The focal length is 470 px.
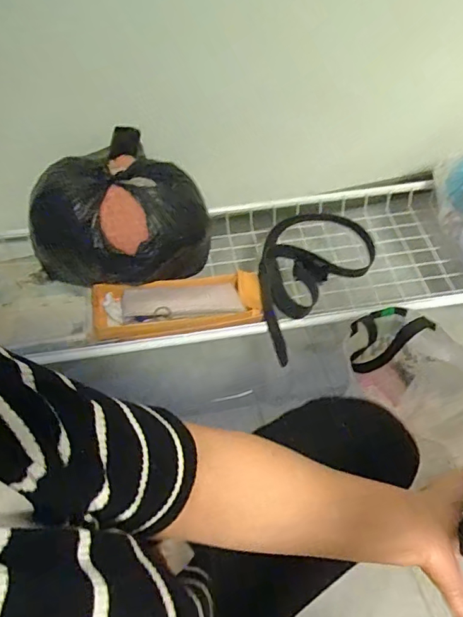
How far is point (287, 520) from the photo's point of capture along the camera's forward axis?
385 millimetres

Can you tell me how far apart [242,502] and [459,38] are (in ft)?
3.537

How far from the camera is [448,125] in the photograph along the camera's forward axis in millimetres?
1218

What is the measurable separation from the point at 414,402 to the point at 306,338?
10.85 inches

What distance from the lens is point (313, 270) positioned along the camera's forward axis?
92.3cm

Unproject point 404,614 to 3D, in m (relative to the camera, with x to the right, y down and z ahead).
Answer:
(0.271, 0.481, 0.738)

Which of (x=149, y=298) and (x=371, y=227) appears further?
(x=371, y=227)

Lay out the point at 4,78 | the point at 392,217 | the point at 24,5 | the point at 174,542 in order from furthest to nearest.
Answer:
the point at 392,217 → the point at 4,78 → the point at 24,5 → the point at 174,542

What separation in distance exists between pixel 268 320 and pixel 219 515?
1.571ft

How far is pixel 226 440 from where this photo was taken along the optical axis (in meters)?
0.401

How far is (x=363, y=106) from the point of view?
3.753ft

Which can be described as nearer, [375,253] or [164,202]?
[164,202]

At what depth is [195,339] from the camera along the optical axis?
821mm

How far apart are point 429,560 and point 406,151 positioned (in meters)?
1.130

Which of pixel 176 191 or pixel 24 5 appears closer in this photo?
pixel 24 5

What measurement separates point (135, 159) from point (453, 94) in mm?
835

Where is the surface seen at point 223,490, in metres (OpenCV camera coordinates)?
(-0.006, 0.144, 0.373)

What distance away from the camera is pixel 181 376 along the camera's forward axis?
99.7cm

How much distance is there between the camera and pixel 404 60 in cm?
102.8

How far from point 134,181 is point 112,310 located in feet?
0.727

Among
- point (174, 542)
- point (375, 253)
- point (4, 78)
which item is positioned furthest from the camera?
point (375, 253)

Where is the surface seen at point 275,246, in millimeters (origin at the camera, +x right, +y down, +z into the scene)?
(91, -127, 960)

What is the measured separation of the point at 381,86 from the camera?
108.9 centimetres
